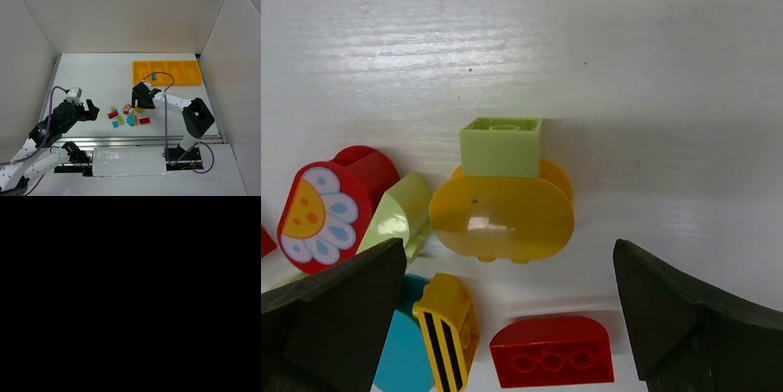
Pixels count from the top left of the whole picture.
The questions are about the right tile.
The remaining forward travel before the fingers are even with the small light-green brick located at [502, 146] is 2.9 centimetres.
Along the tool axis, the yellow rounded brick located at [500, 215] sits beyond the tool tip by 1.4 centimetres.
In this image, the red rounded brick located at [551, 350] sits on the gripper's right.
